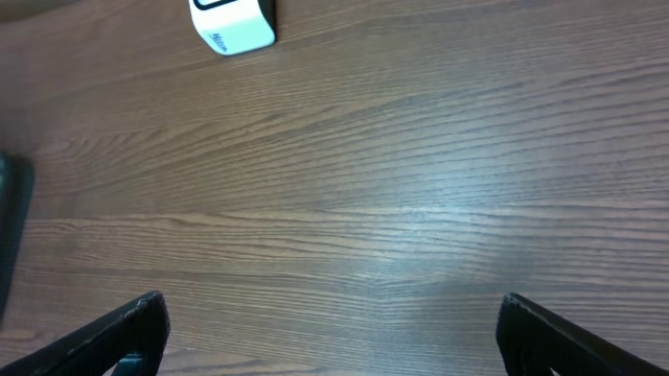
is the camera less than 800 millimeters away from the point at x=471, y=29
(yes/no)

yes

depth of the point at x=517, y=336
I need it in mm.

84 millimeters

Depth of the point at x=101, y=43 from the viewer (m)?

0.544 meters

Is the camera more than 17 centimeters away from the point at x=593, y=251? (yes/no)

yes

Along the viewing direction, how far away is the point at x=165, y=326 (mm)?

96 millimeters

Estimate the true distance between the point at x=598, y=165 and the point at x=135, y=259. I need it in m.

0.531 meters

